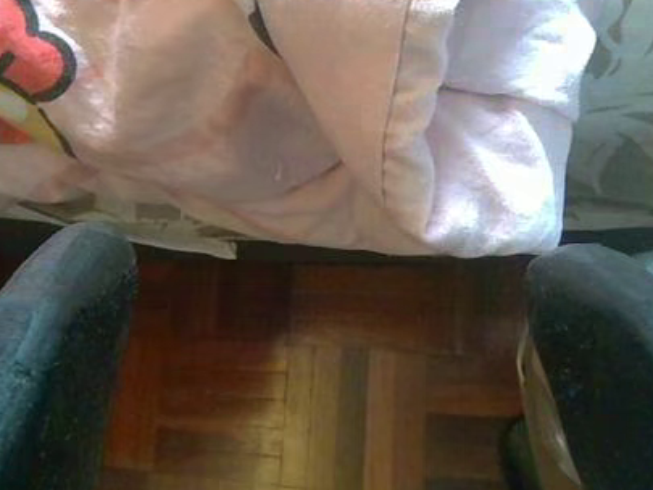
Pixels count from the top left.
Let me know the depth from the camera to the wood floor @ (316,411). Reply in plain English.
The distance between the lens and the wood floor @ (316,411) is 0.598 meters.
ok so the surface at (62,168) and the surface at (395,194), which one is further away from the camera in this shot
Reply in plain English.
Of the surface at (62,168) and the surface at (395,194), the one with the larger depth is the surface at (62,168).
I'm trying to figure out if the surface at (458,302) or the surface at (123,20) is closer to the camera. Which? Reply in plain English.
The surface at (458,302) and the surface at (123,20) differ in depth, and the closer of them is the surface at (123,20).
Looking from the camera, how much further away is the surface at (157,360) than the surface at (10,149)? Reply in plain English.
In this image, the surface at (157,360) is behind the surface at (10,149) by roughly 0.361 meters.
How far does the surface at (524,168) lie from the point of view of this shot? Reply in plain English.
Along the camera's viewing axis, the surface at (524,168) is 0.182 meters out.
